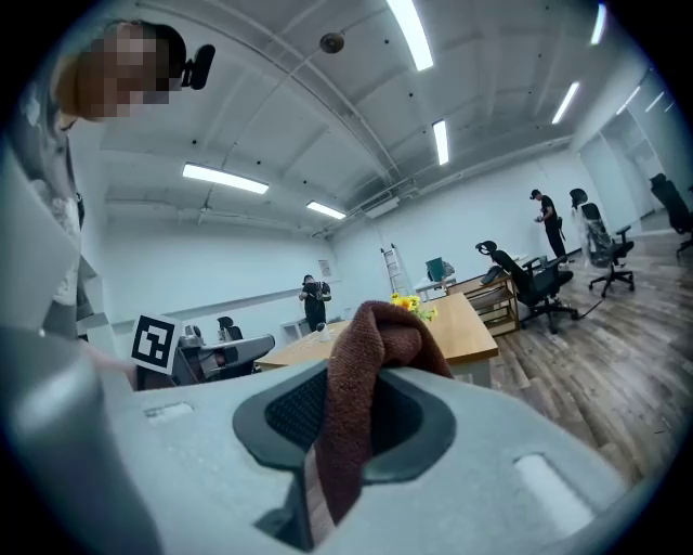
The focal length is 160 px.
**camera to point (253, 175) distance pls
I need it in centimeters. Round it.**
~232 centimeters.

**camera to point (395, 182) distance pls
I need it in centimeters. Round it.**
~387 centimeters.

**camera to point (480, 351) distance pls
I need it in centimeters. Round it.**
~32 centimeters.

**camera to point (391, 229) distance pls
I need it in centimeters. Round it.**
~458 centimeters.

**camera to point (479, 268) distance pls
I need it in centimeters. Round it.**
~339 centimeters.

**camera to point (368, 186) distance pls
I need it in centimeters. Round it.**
~405 centimeters.

